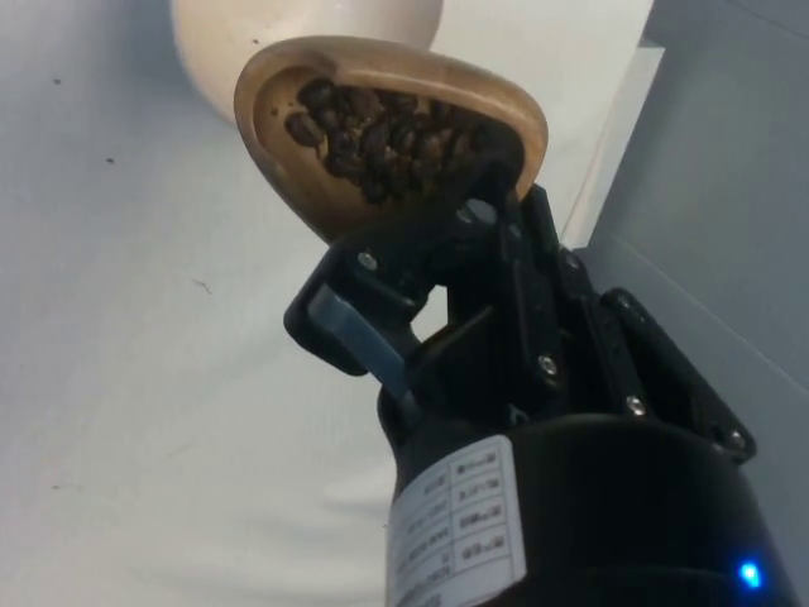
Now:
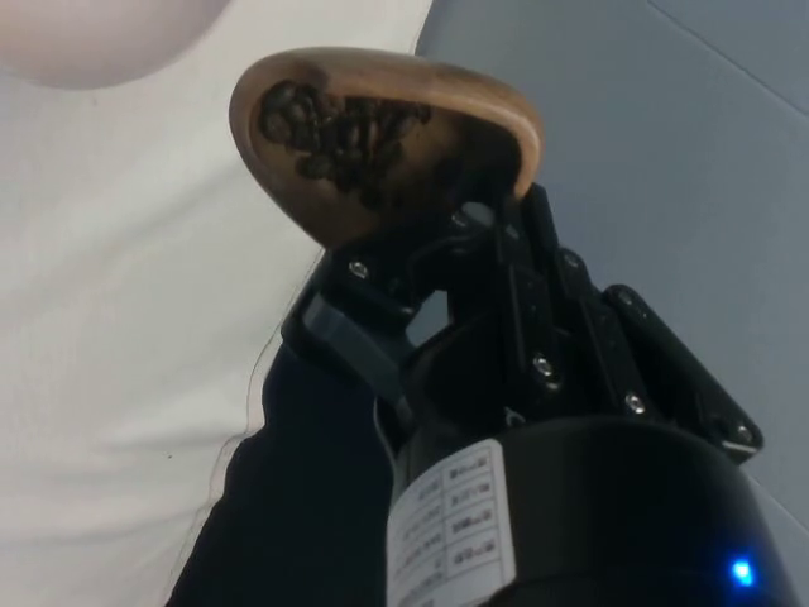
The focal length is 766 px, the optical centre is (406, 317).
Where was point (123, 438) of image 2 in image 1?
[342, 490]
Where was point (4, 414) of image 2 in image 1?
[241, 450]
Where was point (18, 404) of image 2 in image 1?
[253, 442]
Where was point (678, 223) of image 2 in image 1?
out of view
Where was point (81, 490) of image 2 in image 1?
[305, 539]
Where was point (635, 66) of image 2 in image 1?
out of view
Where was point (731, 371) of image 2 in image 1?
out of view
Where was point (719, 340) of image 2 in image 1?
out of view
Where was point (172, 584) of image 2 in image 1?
out of view
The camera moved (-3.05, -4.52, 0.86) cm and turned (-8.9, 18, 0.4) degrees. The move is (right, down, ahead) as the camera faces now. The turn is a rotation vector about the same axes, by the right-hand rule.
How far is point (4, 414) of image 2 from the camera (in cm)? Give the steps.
In image 1: (241, 450)
Lens distortion: small
With the camera's turn undone = (241, 450) rotated by (8.9, -18, -0.4) degrees = (-34, 340)
Disparity in y = 340 - 414 = -74 px
Pixels from centre = 340 - 317 = 23 px
Depth = (focal length * move down - pixels from centre * move ahead) / disparity = (766 * (-4.52) - 23 * 0.86) / (-74) = (-3462.32 - 19.78) / (-74) = -3482.1 / (-74) = 47.1 cm
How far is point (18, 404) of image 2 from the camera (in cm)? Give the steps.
In image 1: (253, 442)
Lens distortion: small
With the camera's turn undone = (253, 442) rotated by (8.9, -18, -0.4) degrees = (-19, 331)
Disparity in y = 331 - 404 = -73 px
Pixels from centre = 331 - 317 = 14 px
Depth = (focal length * move down - pixels from centre * move ahead) / disparity = (766 * (-4.52) - 14 * 0.86) / (-73) = (-3462.32 - 12.04) / (-73) = -3474.36 / (-73) = 47.6 cm
